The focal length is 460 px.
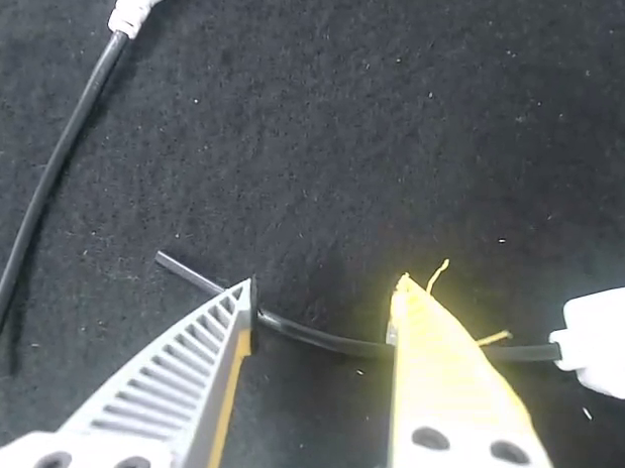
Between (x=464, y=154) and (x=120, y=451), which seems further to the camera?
(x=464, y=154)

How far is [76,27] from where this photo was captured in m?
0.17

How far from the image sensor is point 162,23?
0.568 ft

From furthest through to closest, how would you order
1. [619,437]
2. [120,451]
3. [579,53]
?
[579,53] > [619,437] > [120,451]

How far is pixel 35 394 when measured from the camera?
14.9 centimetres

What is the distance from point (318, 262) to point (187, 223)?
47 mm

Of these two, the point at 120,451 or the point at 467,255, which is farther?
the point at 467,255

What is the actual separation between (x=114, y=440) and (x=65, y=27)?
16.3 cm

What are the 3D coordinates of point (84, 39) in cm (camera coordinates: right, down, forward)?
(-8.6, -7.3, 17.2)

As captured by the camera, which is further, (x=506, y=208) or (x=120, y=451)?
(x=506, y=208)

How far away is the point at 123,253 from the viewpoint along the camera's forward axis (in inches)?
6.15

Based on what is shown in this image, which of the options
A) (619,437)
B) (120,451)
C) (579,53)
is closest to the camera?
(120,451)

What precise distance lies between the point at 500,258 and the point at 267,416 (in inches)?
3.58

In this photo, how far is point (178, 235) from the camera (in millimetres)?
157

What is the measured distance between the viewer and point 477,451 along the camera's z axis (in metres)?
0.07

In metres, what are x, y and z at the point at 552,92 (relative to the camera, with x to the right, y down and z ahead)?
(0.085, -0.050, 0.164)

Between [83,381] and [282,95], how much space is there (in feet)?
0.39

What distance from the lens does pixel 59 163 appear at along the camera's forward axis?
6.36 inches

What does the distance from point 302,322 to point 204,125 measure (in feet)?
0.26

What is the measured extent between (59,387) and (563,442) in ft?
0.52

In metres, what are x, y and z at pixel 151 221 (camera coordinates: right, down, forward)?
(-0.056, -0.004, 0.158)

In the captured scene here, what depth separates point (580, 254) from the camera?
0.15 metres

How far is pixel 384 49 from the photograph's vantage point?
6.66 inches
